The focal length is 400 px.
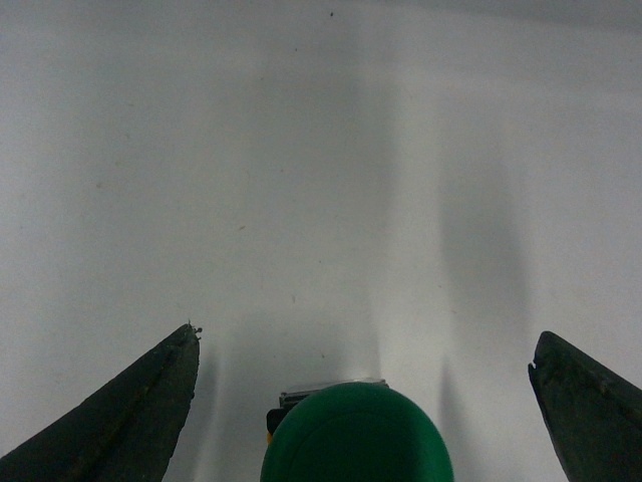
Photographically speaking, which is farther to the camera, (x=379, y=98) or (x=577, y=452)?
(x=379, y=98)

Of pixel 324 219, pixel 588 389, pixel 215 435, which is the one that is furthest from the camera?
pixel 324 219

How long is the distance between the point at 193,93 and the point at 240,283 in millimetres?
91

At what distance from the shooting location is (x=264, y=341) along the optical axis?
15.5 centimetres

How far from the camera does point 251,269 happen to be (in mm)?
162

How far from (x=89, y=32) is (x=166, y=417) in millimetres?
189

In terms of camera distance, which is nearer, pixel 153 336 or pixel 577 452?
pixel 577 452

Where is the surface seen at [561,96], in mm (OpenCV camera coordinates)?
(119, -76, 202)

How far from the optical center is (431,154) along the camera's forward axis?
0.607ft

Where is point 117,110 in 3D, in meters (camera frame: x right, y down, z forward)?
(-0.093, -0.061, 0.178)

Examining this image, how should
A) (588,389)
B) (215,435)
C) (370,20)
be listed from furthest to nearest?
(370,20), (215,435), (588,389)

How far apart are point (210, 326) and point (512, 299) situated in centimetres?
12.4

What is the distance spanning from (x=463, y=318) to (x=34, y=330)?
0.544ft

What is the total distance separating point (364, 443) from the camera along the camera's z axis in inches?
2.93

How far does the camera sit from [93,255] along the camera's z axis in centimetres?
15.9

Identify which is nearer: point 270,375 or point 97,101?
point 270,375

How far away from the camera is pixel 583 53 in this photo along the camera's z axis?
212 millimetres

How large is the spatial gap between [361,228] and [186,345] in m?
0.098

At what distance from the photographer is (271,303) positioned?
159mm

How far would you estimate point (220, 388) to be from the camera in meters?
0.149

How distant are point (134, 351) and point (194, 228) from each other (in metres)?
0.052

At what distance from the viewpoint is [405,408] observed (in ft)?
0.261

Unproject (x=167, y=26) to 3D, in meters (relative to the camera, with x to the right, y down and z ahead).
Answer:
(-0.077, -0.106, 0.192)
